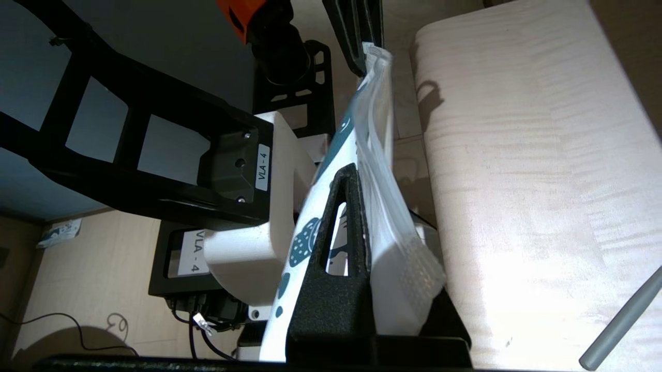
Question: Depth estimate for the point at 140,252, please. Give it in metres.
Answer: It's 1.439 metres away.

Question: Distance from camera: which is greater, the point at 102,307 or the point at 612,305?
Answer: It would be the point at 102,307.

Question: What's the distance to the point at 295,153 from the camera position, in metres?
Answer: Somewhere near 0.339 metres.

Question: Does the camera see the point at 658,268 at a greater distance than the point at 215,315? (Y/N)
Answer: N

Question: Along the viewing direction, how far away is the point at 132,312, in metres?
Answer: That's 1.325 metres.

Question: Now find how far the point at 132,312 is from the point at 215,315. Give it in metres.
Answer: Best guess: 1.104 metres.

